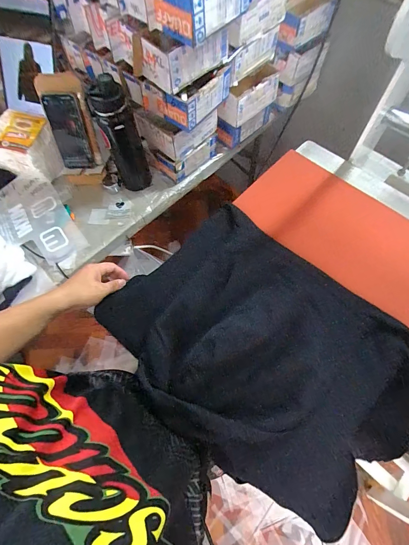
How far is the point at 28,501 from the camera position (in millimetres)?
188

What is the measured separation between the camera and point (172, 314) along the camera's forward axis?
51.5 cm

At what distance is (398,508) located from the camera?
957mm

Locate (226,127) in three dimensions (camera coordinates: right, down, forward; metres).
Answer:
(0.062, -0.412, 0.831)

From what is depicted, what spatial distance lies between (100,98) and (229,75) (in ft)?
0.964

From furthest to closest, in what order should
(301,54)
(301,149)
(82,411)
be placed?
(301,54), (301,149), (82,411)

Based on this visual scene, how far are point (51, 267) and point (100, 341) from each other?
81.6 cm

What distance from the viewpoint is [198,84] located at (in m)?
0.622

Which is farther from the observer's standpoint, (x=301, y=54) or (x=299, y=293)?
(x=301, y=54)

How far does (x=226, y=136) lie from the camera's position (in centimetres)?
85.2

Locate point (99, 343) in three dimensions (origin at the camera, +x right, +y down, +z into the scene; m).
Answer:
(-0.516, 0.351, 1.439)

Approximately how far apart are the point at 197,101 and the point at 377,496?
1.373 meters

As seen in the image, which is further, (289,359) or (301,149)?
(301,149)

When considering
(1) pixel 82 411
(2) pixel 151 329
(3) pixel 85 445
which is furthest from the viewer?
(2) pixel 151 329

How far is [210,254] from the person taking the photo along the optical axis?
1.837 feet

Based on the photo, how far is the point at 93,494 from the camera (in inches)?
8.88

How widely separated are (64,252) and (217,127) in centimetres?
52.5

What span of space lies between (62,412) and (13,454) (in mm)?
82

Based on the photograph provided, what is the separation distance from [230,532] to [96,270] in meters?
1.192

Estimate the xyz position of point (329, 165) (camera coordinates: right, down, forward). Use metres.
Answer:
(0.288, -0.247, 0.678)

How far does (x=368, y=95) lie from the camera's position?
101.7cm

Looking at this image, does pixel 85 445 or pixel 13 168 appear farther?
pixel 13 168

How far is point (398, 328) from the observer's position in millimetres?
485
